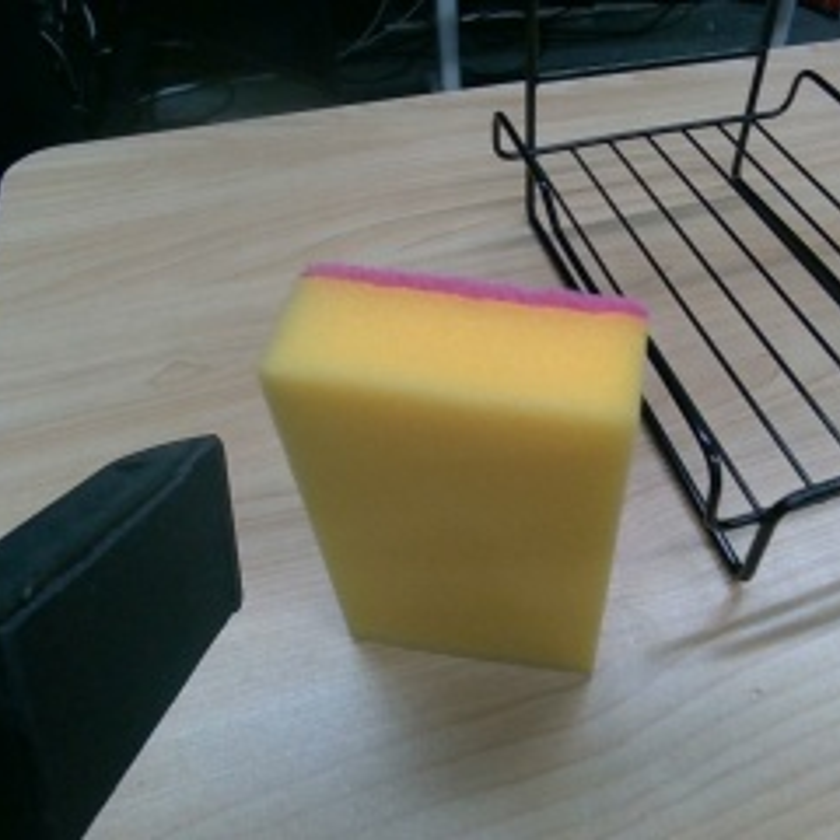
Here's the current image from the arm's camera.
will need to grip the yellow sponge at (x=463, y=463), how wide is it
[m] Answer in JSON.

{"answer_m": 0.066}

